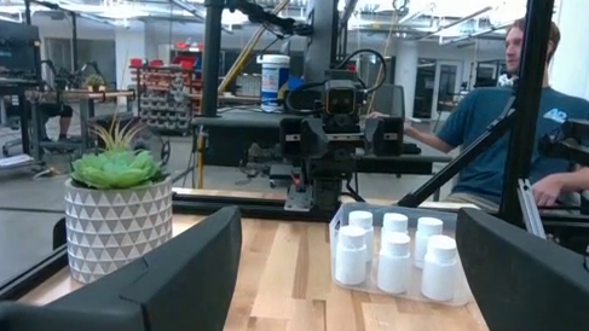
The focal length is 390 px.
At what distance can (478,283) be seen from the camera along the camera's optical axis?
0.304 feet

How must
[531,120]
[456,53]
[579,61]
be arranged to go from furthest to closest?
[456,53]
[579,61]
[531,120]

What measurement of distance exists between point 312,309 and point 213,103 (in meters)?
0.876

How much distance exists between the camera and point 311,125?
0.576 meters

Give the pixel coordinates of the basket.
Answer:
(342, 221)

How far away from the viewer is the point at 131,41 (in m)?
5.028

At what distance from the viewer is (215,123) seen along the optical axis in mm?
1242

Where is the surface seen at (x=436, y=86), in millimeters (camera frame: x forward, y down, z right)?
(4646, -963, 1722)

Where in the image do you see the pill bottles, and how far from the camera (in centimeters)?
(396, 260), 51.7 centimeters

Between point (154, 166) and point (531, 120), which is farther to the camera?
point (531, 120)

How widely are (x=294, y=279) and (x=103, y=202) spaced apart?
0.902 feet

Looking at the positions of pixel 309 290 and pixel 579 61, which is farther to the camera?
pixel 579 61

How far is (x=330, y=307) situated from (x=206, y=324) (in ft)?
1.486

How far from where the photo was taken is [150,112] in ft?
15.370

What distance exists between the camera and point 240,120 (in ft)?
4.087

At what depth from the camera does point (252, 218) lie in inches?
31.83

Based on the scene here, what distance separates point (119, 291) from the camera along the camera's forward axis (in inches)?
2.48

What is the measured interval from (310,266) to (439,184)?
35.2 centimetres

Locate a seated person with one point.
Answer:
[480,116]

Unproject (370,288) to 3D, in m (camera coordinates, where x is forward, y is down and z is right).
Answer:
(0.544, 0.171, 0.107)
